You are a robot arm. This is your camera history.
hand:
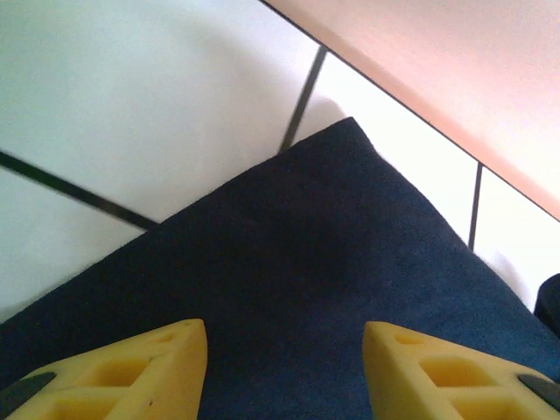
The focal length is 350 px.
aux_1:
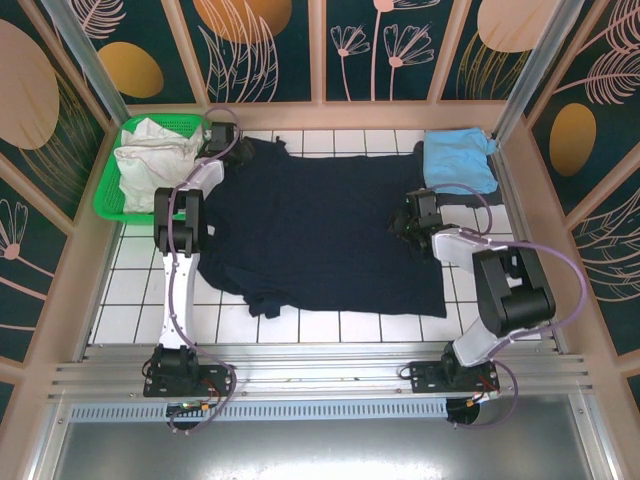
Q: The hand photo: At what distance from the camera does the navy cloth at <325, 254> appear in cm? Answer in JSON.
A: {"answer_cm": 12.0}
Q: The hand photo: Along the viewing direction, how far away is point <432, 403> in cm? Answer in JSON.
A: {"answer_cm": 5.5}
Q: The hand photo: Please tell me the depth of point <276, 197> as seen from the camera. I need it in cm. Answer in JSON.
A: {"answer_cm": 11.6}
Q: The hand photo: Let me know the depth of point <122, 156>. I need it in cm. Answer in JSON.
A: {"answer_cm": 9.7}
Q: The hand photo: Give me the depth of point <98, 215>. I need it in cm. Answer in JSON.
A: {"answer_cm": 9.1}
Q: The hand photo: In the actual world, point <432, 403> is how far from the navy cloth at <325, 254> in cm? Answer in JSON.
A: {"answer_cm": 6.7}
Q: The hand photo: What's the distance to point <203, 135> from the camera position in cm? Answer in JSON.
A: {"answer_cm": 10.9}
